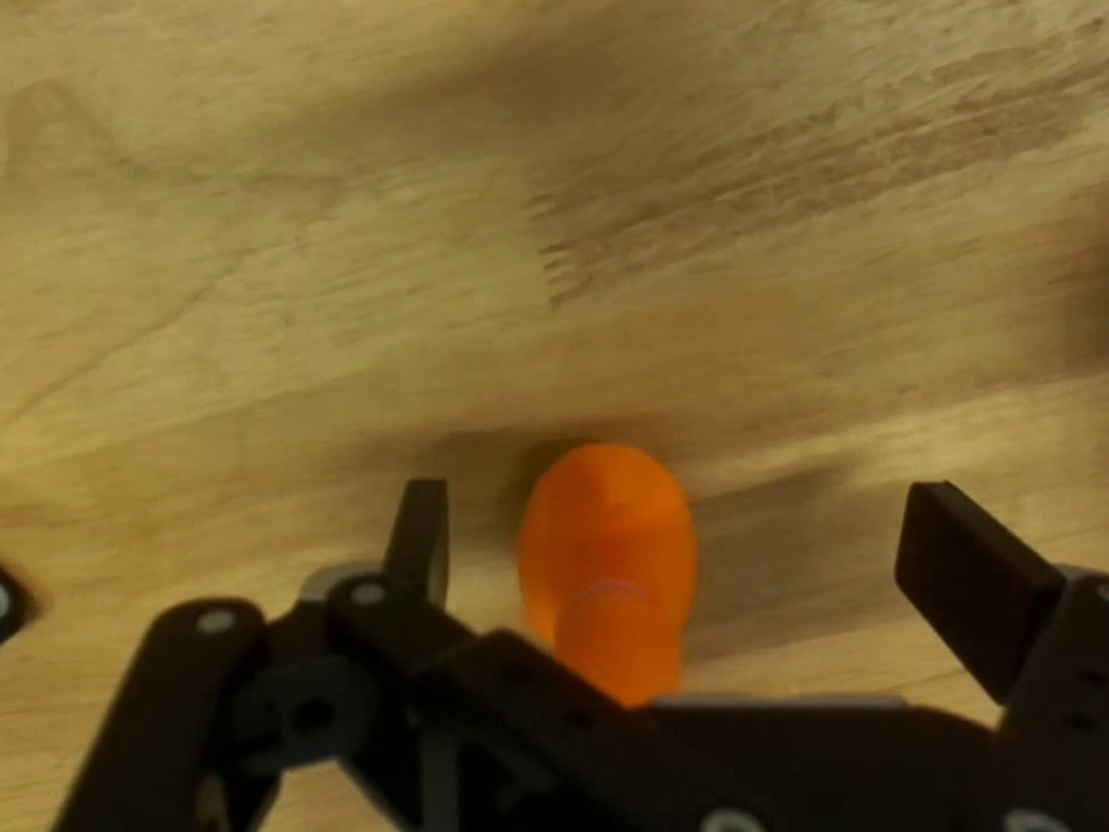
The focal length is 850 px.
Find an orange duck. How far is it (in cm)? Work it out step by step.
Location: (608, 519)
Endpoints: (519, 575), (696, 575)
Apparent size = 696 - 519 = 177 px
Real size ≈ 3.5 cm
Distance from the camera = focal length * real size / apparent size = 850 * 3.5 / 177 = 16.8 cm
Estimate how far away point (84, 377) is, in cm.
18.1
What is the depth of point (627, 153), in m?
0.16
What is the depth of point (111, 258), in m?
0.17
